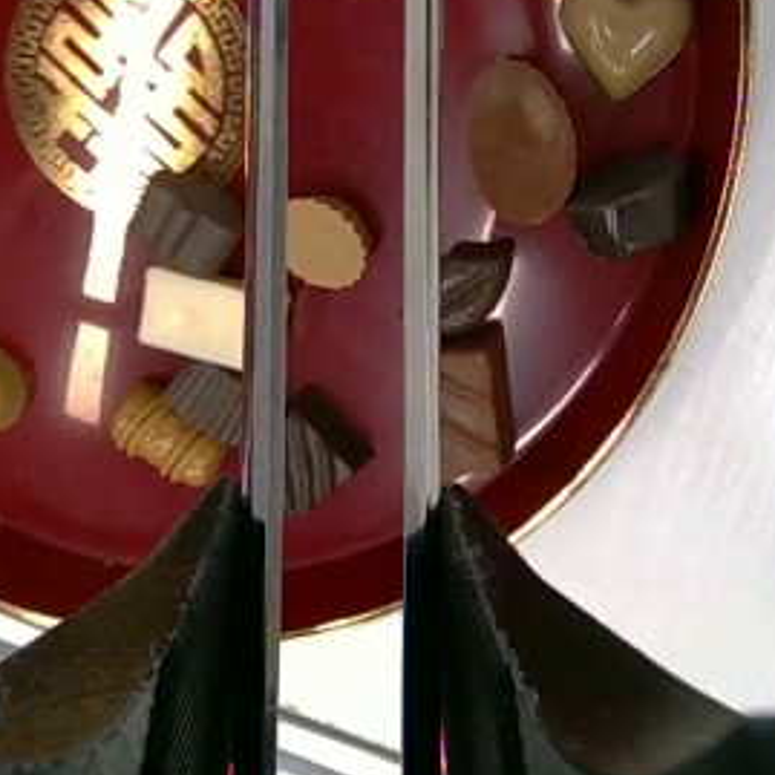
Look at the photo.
- To centre the gold emblem, which direction would be counterproductive to pan, right or left?
- Right
- If each half of the frame held a separate inventory, which half's inventory, left or right, would contain the gold emblem?
- Left
